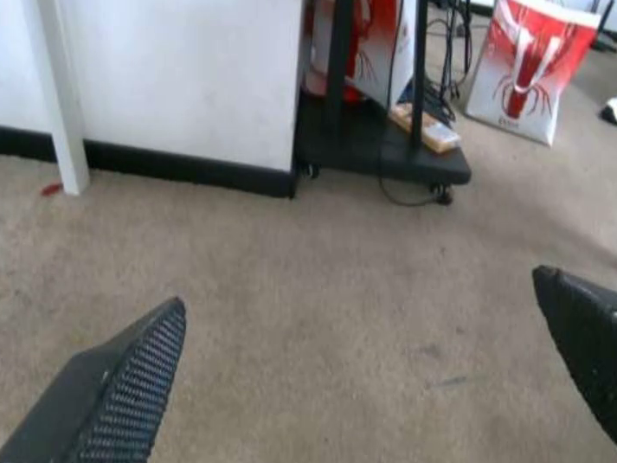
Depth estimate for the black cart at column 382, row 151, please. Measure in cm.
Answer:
The depth is 97.0 cm.
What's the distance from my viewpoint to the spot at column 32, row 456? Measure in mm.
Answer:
It's about 71 mm away.
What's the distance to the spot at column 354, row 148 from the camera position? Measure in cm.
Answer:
Depth: 96.4 cm.
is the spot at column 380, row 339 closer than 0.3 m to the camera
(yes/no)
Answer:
no
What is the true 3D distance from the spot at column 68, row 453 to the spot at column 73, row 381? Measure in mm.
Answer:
Straight line: 18 mm.
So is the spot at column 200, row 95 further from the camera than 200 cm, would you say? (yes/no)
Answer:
no
